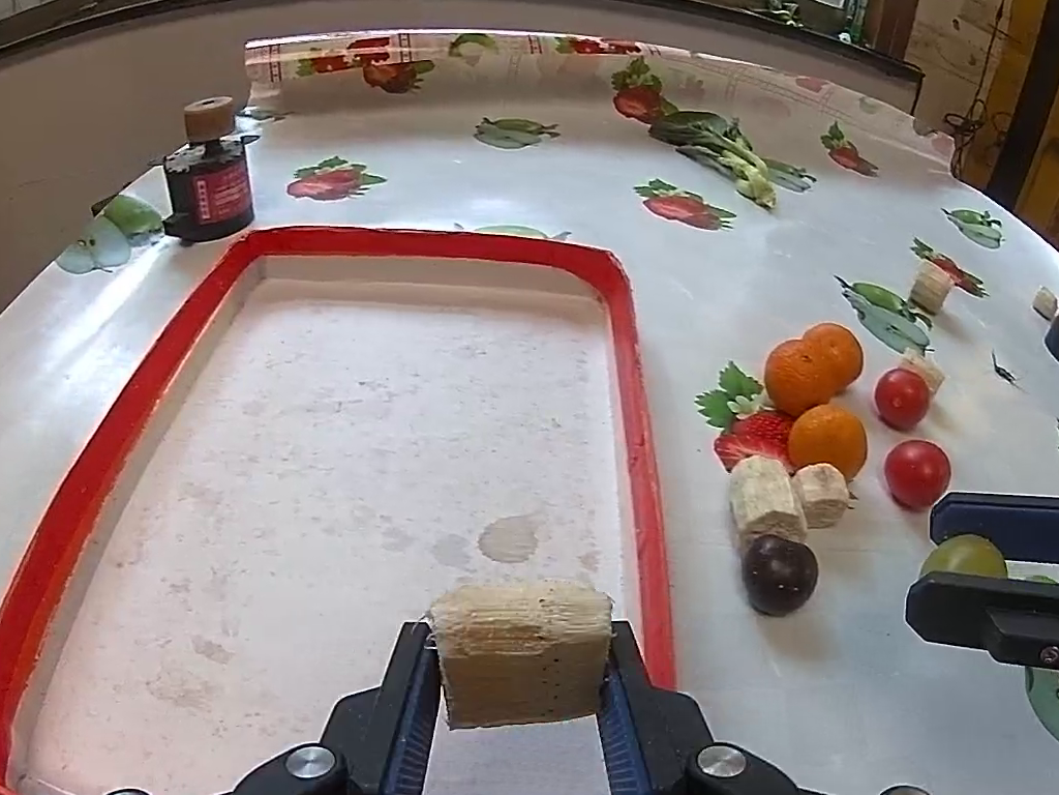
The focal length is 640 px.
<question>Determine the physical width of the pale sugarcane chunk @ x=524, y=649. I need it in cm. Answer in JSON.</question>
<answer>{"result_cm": 2.8}</answer>
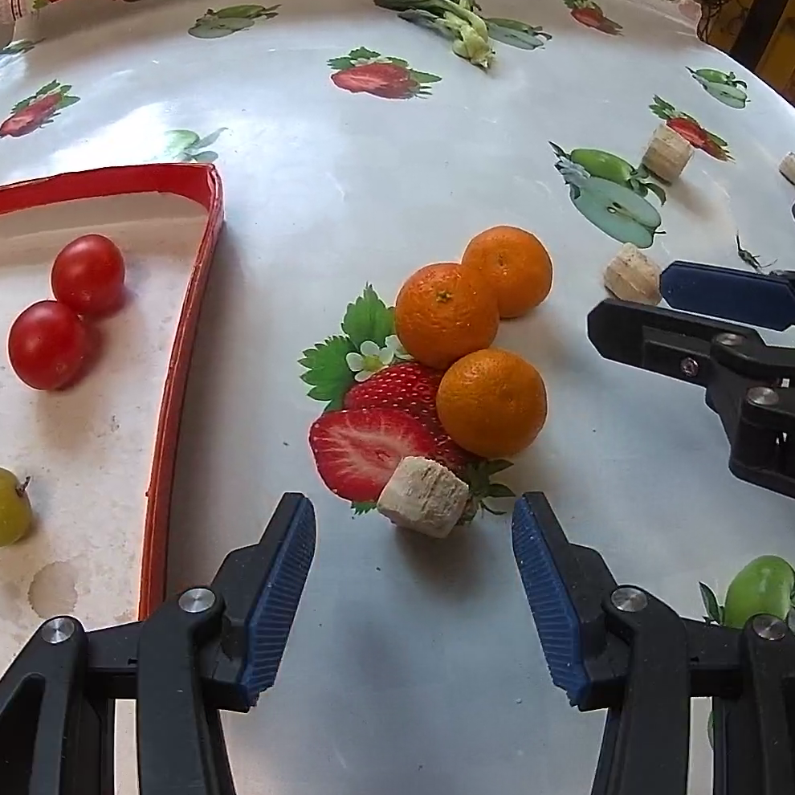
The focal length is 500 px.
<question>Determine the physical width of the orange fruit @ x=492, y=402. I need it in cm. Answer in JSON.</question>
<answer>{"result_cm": 3.4}</answer>
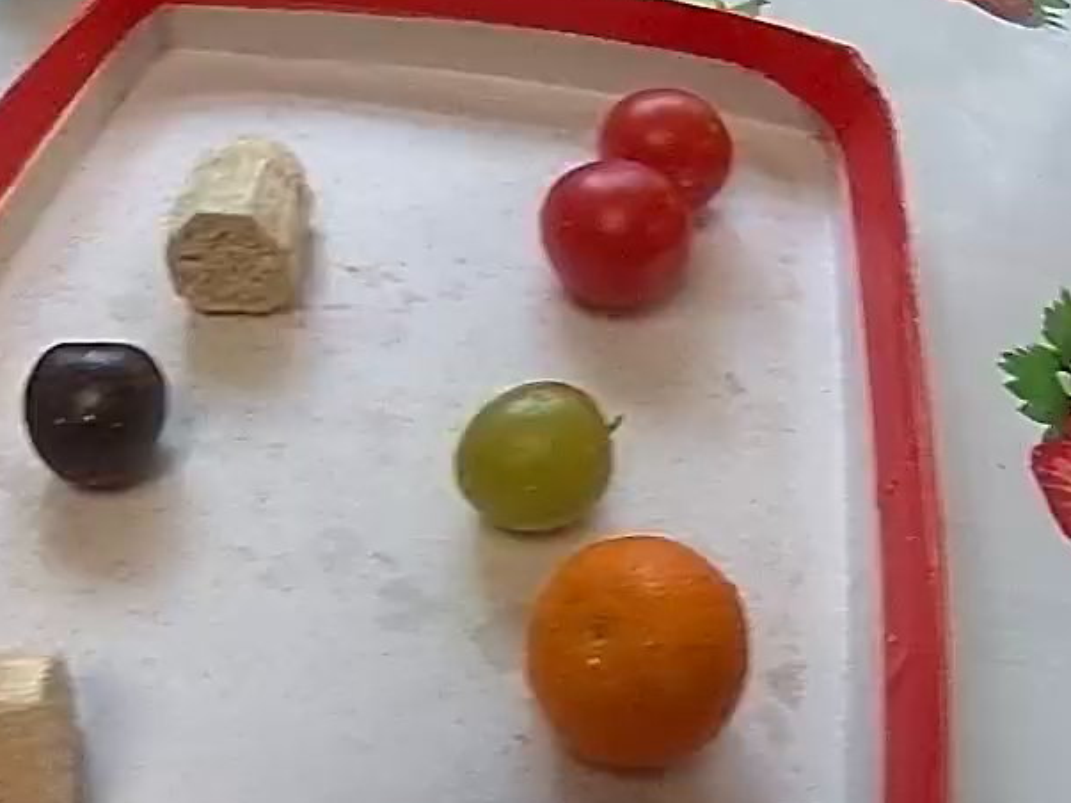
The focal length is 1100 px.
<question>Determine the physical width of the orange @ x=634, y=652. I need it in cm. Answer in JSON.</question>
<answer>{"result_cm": 3.3}</answer>
